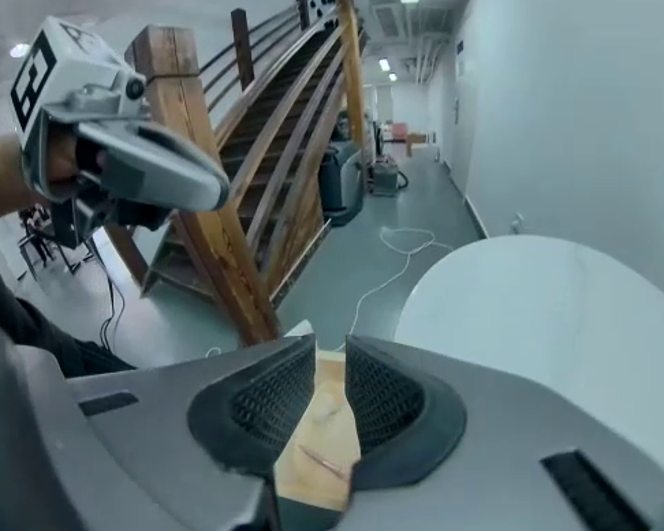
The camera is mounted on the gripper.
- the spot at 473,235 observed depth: 1.58 metres.
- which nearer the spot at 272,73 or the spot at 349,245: The spot at 272,73.
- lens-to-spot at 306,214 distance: 1.46 metres.
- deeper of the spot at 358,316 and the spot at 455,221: The spot at 455,221.
